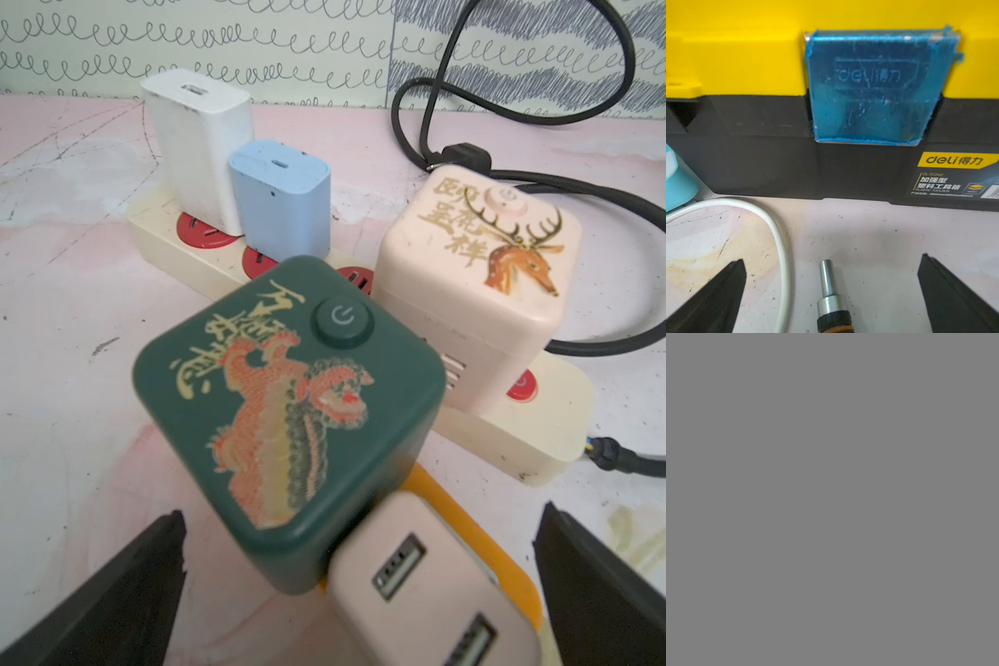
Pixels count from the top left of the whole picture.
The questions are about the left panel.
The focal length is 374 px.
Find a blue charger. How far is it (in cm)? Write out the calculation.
Pixel: (282, 202)
Opposite edges: (236, 200), (331, 200)
Size in pixels = 331 - 236 = 95 px
True size ≈ 4.3 cm
Depth = focal length × true size / size in pixels = 374 × 4.3 / 95 = 16.9 cm
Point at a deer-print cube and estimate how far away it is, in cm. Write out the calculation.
Pixel: (476, 271)
Opposite edges: (378, 257), (558, 328)
Size in pixels = √((558 - 378)² + (328 - 257)²) = 193 px
True size ≈ 5.3 cm
Depth = focal length × true size / size in pixels = 374 × 5.3 / 193 = 10.3 cm
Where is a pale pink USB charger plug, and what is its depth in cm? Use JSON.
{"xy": [415, 582], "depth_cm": 7.4}
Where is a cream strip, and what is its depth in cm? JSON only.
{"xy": [547, 444], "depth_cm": 14.3}
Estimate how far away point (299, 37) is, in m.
0.342
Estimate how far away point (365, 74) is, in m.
0.369
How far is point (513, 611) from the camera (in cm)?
7.4
